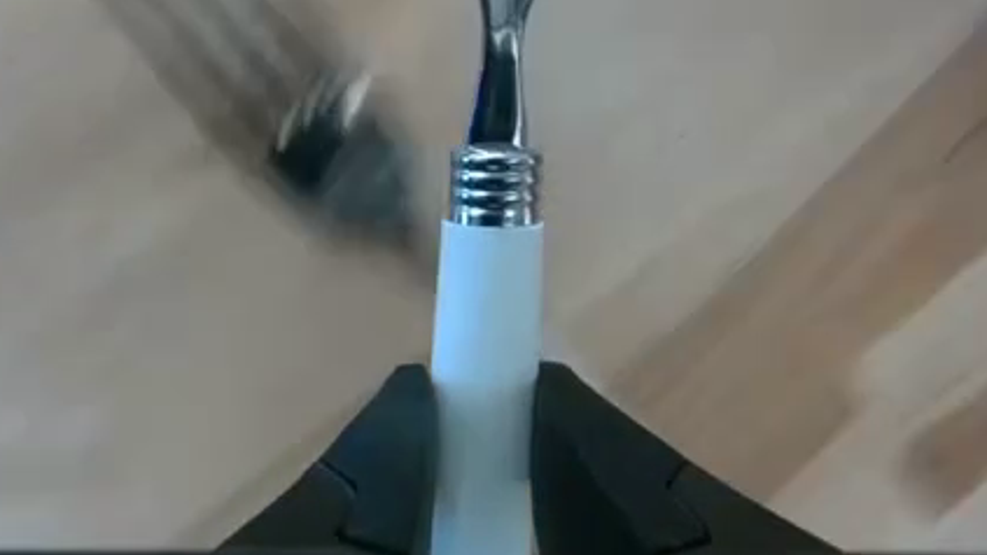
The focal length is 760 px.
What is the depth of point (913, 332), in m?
0.148
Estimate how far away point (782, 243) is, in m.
0.138
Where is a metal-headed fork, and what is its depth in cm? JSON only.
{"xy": [208, 1], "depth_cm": 11.1}
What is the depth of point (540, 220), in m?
0.096
